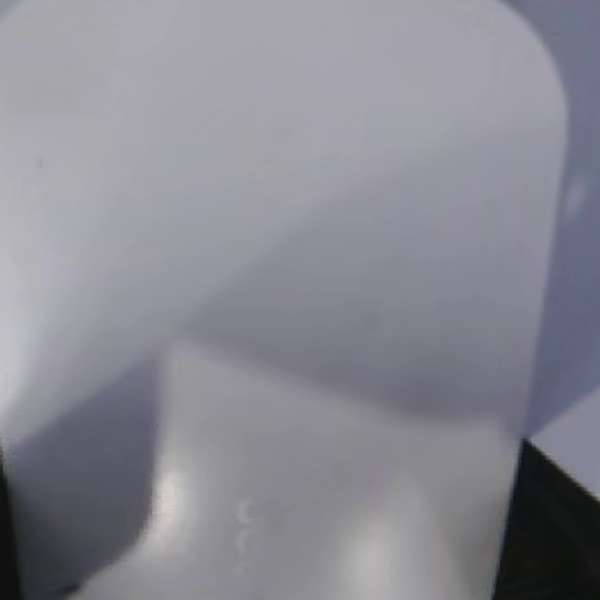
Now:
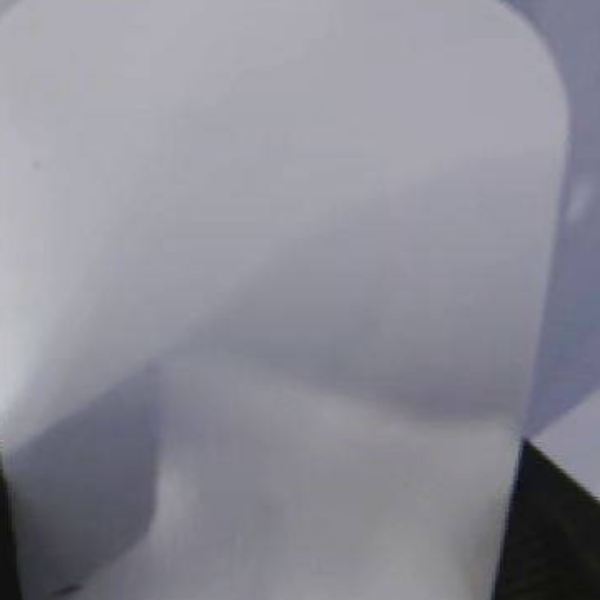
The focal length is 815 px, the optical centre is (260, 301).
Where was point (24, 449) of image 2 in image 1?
moved
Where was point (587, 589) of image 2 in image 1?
on the gripper
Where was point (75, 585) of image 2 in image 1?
moved
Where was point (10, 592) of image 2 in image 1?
on the gripper
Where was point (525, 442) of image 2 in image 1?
on the gripper
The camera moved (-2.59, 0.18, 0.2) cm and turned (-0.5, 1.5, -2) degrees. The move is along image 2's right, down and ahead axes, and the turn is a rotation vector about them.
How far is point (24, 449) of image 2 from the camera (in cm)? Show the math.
Same point in image 1: it moved, so can't triangulate
Depth ≈ 10.1 cm
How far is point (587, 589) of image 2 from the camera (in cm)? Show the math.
Same point in image 1: it moves with the camera, so can't triangulate
Depth ≈ 7.7 cm
